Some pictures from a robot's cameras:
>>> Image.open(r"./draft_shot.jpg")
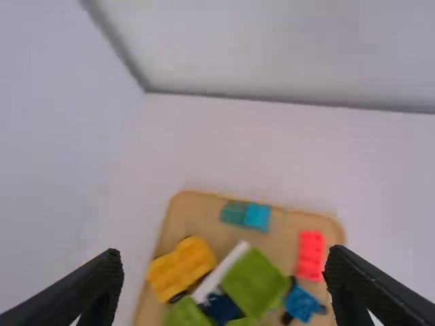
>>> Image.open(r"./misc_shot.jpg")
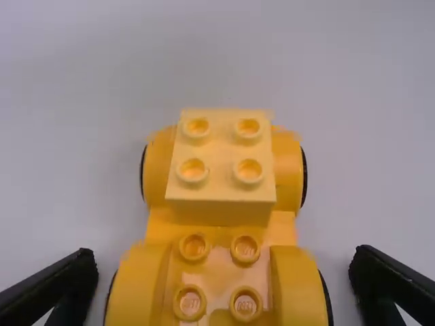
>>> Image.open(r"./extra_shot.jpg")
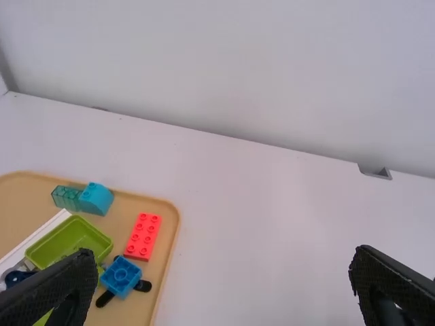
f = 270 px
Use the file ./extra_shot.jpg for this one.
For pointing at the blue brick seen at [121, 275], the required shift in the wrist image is down.
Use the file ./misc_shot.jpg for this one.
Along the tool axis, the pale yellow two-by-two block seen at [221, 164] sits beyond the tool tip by 0.5 centimeters.
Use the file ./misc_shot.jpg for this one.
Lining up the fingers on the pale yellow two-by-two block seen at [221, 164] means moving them 0.1 centimeters to the left and 3.6 centimeters up.
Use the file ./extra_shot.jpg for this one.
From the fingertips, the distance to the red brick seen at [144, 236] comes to 27.6 centimeters.
